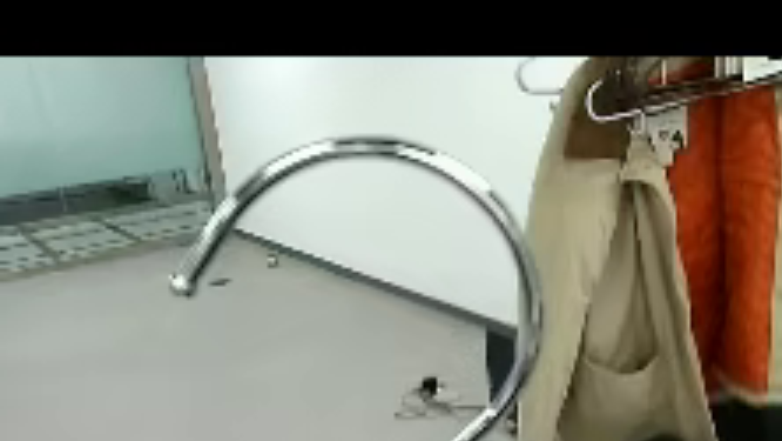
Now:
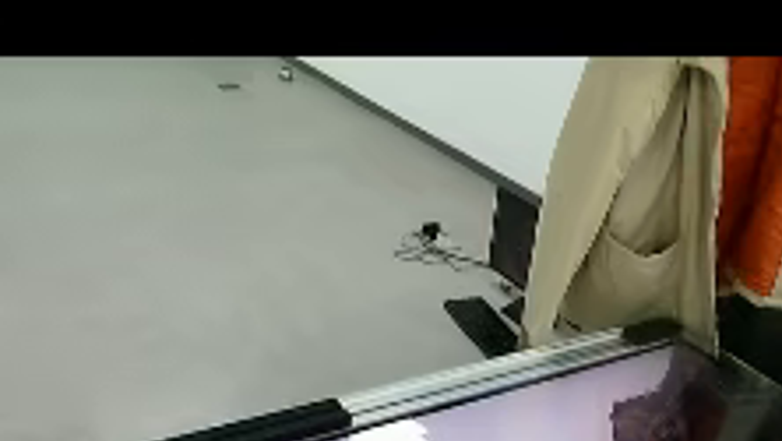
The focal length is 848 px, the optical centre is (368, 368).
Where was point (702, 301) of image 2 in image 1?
[696, 411]
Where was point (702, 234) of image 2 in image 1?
[681, 343]
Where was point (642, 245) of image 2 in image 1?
[624, 364]
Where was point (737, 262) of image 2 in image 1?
[725, 365]
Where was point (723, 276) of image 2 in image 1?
[715, 382]
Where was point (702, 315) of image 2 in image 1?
[700, 426]
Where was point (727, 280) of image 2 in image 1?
[719, 385]
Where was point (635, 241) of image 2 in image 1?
[616, 361]
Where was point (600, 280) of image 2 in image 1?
[590, 406]
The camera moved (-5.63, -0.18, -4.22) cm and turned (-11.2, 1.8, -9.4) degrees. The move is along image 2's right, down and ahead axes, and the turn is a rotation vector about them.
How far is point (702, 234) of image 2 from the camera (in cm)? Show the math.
In image 1: (681, 343)
Lens distortion: small
With the camera's turn undone = (681, 343) rotated by (11.2, -1.8, 9.4) degrees = (670, 226)
Disparity in x = 670 − 702 = -32 px
Pixels from centre = 670 − 368 = 302 px
Depth = (focal length × move right − pixels from centre × move ahead) ÷ disparity = (848 × (-5.63) − 302 × (-4.22)) ÷ (-32) = (-4774.24 − (-1274.44)) ÷ (-32) = -3499.8 ÷ (-32) = 109.4 cm
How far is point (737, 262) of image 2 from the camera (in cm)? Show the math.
In image 1: (725, 365)
Lens distortion: small
With the camera's turn undone = (725, 365) rotated by (11.2, -1.8, 9.4) degrees = (708, 256)
Disparity in x = 708 − 737 = -29 px
Pixels from centre = 708 − 368 = 340 px
Depth = (focal length × move right − pixels from centre × move ahead) ÷ disparity = (848 × (-5.63) − 340 × (-4.22)) ÷ (-29) = (-4774.24 − (-1434.8)) ÷ (-29) = -3339.44 ÷ (-29) = 115.2 cm
